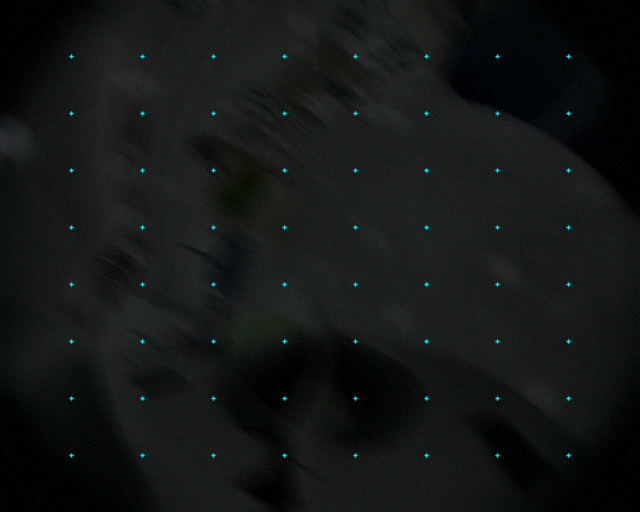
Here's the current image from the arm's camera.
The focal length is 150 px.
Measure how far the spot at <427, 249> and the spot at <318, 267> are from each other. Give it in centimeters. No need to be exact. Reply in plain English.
Around 14 centimeters.
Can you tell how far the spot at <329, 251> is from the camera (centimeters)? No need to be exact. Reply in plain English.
The spot at <329, 251> sits about 21 centimeters away.
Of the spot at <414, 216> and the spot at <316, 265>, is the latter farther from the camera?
yes
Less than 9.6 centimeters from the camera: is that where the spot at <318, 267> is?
no
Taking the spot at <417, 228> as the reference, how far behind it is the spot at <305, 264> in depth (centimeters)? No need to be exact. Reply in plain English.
The gap is 12 centimeters.
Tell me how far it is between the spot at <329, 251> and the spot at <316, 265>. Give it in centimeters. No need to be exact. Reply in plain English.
roughly 3 centimeters
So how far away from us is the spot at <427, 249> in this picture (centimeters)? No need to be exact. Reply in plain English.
Approximately 11 centimeters.
